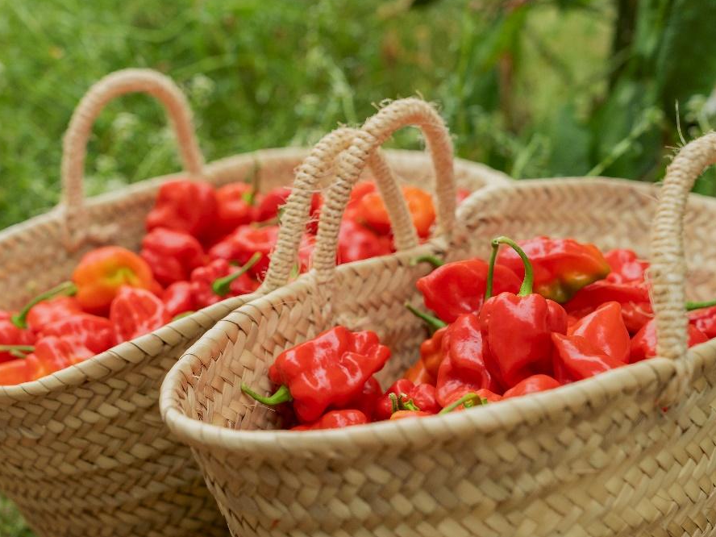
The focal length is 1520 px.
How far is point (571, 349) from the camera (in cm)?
73.5
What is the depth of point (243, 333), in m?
0.757
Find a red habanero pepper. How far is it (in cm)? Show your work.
Pixel: (519, 326)
Edge pixels: (516, 243), (520, 380)
Size in pixels = sqrt((520 - 516)^2 + (380 - 243)^2) = 137 px
Physical size ≈ 6.9 cm
Depth = focal length * physical size / size in pixels = 1520 * 6.9 / 137 = 76.6 cm
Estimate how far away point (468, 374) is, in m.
0.774
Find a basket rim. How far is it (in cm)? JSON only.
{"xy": [127, 347], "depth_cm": 76.5}
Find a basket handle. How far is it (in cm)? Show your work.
Pixel: (368, 151)
Edge pixels: (314, 268), (439, 117)
Size in pixels = sqrt((439 - 314)^2 + (268 - 117)^2) = 196 px
Physical size ≈ 10.1 cm
Depth = focal length * physical size / size in pixels = 1520 * 10.1 / 196 = 78.3 cm
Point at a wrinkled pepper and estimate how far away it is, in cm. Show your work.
Pixel: (324, 372)
Edge pixels: (258, 401), (383, 345)
Size in pixels = sqrt((383 - 258)^2 + (401 - 345)^2) = 137 px
Physical size ≈ 6.9 cm
Depth = focal length * physical size / size in pixels = 1520 * 6.9 / 137 = 76.6 cm
